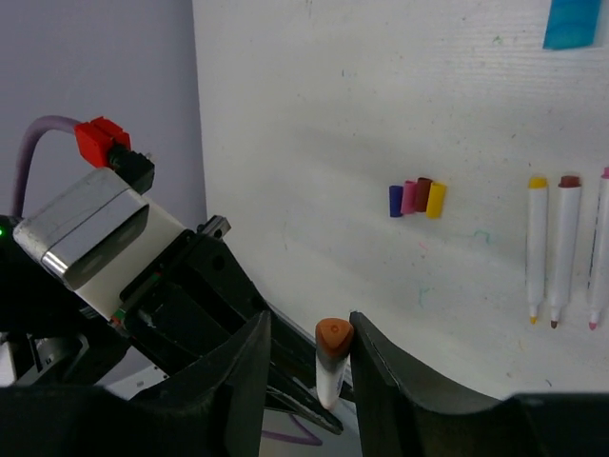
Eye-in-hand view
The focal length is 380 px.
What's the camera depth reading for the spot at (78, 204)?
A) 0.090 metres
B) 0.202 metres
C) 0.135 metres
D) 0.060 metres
C
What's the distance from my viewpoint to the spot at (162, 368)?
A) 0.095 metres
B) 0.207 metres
B
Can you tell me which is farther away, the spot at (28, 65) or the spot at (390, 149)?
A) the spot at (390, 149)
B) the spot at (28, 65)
B
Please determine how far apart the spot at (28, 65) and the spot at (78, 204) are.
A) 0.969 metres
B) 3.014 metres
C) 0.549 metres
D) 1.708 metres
C
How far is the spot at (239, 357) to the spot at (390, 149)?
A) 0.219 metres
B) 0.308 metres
B
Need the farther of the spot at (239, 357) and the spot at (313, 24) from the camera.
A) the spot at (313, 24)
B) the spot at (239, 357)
A
